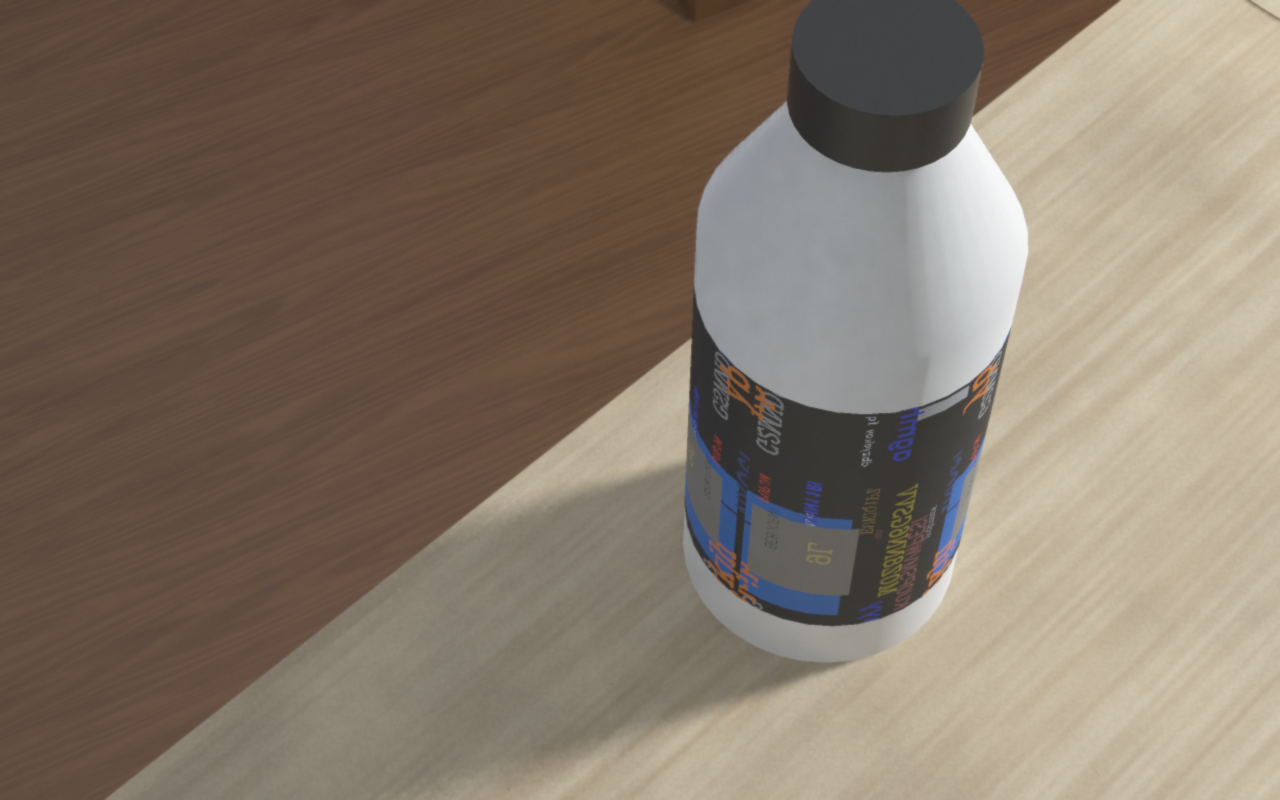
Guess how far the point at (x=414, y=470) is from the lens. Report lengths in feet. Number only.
6.4
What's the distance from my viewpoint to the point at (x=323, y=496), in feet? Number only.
6.4
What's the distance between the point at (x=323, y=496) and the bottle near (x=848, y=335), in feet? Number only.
5.3
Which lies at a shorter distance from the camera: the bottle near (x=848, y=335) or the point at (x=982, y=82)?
bottle near (x=848, y=335)
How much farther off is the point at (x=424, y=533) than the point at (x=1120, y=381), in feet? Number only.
4.7
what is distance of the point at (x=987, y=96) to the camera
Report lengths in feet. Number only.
7.3
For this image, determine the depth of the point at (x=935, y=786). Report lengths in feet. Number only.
1.4
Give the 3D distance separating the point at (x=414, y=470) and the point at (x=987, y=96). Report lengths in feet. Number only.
2.4
